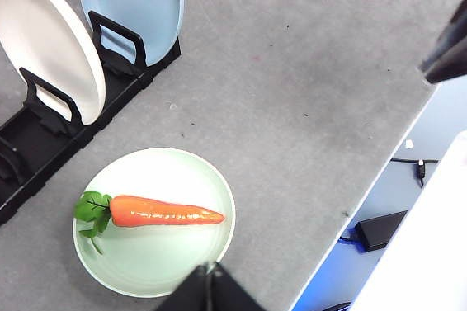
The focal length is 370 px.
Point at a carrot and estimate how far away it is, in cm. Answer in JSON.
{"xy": [130, 210], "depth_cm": 46.5}
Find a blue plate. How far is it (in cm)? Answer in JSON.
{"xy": [156, 20], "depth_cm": 54.3}
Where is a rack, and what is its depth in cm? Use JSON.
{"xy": [11, 161], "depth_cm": 50.3}
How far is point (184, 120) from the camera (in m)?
0.56
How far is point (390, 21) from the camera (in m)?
0.62
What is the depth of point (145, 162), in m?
0.51
